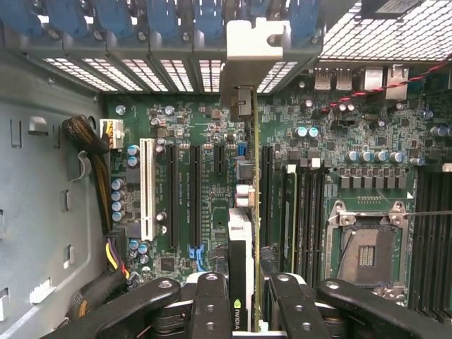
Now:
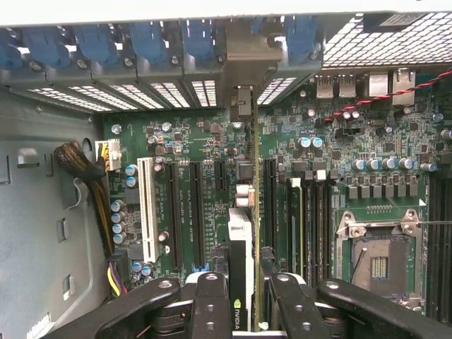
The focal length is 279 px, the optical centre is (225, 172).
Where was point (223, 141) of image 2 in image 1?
[223, 127]
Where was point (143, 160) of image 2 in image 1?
[145, 141]
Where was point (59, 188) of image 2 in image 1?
[64, 160]
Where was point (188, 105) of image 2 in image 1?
[191, 89]
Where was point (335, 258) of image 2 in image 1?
[325, 245]
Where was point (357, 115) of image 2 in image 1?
[352, 108]
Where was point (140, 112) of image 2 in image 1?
[144, 95]
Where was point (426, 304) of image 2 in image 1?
[409, 292]
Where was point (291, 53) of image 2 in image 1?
[294, 36]
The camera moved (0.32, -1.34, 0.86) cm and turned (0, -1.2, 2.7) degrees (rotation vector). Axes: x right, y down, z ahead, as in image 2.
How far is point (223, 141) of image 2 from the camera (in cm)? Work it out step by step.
Same point in image 1: (223, 127)
Lens distortion: small
Without the rotation = (223, 127) rotated by (0, 1.2, -2.7) degrees = (227, 127)
Disparity in y = 127 − 141 = -14 px
Pixels from centre = 127 − 172 = -45 px
Depth = (focal length × move down − pixels from centre × move ahead) / disparity = (279 × (-1.34) − (-45) × 0.86) / (-14) = (-373.86 − (-38.7)) / (-14) = -335.16 / (-14) = 23.9 cm
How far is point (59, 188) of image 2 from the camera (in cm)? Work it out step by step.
Same point in image 1: (64, 160)
Lens distortion: small
Without the rotation = (64, 160) rotated by (0, 1.2, -2.7) degrees = (71, 168)
Disparity in y = 168 − 188 = -20 px
Pixels from centre = 168 − 172 = -4 px
Depth = (focal length × move down − pixels from centre × move ahead) / disparity = (279 × (-1.34) − (-4) × 0.86) / (-20) = (-373.86 − (-3.44)) / (-20) = -370.42 / (-20) = 18.5 cm
